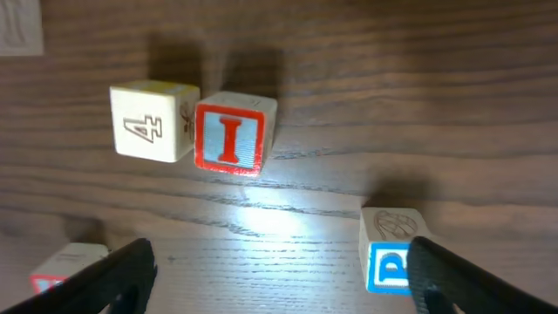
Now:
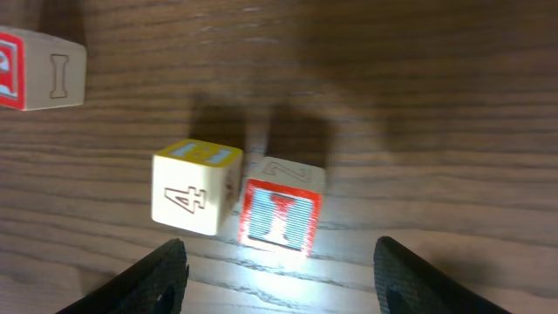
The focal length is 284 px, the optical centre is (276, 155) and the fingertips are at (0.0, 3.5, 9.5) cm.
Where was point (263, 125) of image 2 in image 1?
[217, 61]
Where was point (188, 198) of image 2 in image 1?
[146, 128]
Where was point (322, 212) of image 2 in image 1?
[278, 142]
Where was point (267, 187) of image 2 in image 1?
[215, 111]
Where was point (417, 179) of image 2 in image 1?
[360, 103]
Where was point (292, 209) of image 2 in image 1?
[240, 130]
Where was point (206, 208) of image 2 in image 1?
[163, 136]
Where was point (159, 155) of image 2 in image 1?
[115, 88]
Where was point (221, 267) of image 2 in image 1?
[192, 203]
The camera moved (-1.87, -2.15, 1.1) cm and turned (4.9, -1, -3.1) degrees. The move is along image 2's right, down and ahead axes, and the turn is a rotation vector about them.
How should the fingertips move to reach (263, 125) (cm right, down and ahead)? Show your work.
In image 1: (217, 61)
Lens distortion: small
With the camera's turn undone = (217, 61) rotated by (-4.9, 1, 3.1) degrees = (228, 85)
Shift in y = 85 - 125 = -40 px
Pixels from centre = 85 - 155 = -70 px
Depth = (focal length * move down - pixels from centre * move ahead) / shift = (284 * (-2.15) - (-70) * 1.1) / (-40) = (-610.6 - (-77)) / (-40) = -533.6 / (-40) = 13.3 cm
Right of the camera = (x - centre x) * depth / focal length = (263 - 276) * 13.3 / 284 = -0.6 cm
Down from the camera = (y - centre y) * depth / focal length = (125 - 155) * 13.3 / 284 = -1.4 cm
From the fingertips = (right, down, depth) - fingertips = (-0.6, -1.4, 13.3) - (0.0, 3.5, 9.5) = (-0.6, -4.9, 3.8) cm
Would the fingertips close on that exact spot? no
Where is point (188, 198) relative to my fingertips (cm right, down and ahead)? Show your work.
In image 1: (146, 128)
Lens distortion: small
With the camera's turn undone = (146, 128) rotated by (-4.9, 1, 3.1) degrees = (154, 146)
Shift in y = 146 - 198 = -52 px
Pixels from centre = 146 - 155 = -9 px
Depth = (focal length * move down - pixels from centre * move ahead) / shift = (284 * (-2.15) - (-9) * 1.1) / (-52) = (-610.6 - (-9.9)) / (-52) = -600.7 / (-52) = 11.6 cm
Right of the camera = (x - centre x) * depth / focal length = (188 - 276) * 11.6 / 284 = -3.6 cm
Down from the camera = (y - centre y) * depth / focal length = (198 - 155) * 11.6 / 284 = 1.8 cm
From the fingertips = (right, down, depth) - fingertips = (-3.6, 1.8, 11.6) - (0.0, 3.5, 9.5) = (-3.6, -1.7, 2.1) cm
Would the fingertips close on that exact spot? no
